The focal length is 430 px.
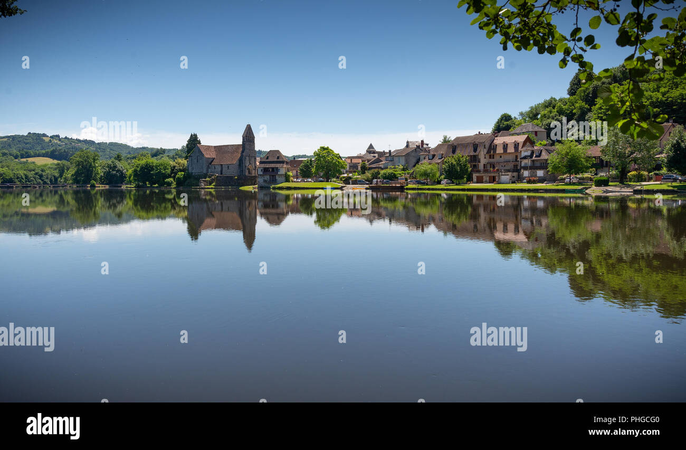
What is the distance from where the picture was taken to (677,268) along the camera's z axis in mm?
20672

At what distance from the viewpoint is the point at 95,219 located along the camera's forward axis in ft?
143

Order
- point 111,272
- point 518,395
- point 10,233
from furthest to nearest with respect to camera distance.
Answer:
point 10,233 → point 111,272 → point 518,395

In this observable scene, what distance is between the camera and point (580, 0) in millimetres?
6199

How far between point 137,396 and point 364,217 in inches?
1518

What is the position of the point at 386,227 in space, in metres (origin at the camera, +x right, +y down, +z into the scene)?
(3.81, 0.23, 37.91)

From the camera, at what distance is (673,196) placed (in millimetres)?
63000

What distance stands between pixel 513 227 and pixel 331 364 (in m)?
29.6

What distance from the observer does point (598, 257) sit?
23422 millimetres

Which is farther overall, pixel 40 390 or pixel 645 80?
pixel 40 390

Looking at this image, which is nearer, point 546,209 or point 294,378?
point 294,378

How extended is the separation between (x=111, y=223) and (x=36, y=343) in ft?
100

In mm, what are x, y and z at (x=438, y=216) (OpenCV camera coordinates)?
(10156, -951, 45906)

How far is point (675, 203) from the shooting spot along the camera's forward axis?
5241cm

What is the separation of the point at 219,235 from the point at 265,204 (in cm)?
3641

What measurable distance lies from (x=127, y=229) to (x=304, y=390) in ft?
104

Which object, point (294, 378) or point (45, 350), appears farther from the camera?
point (45, 350)

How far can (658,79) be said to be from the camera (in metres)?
6.05

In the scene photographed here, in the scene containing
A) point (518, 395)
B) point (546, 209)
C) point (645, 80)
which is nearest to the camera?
point (645, 80)

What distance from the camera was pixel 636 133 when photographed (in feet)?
19.9

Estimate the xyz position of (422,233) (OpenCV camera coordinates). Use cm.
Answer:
(617, 69, 3341)

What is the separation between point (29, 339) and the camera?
1263 cm
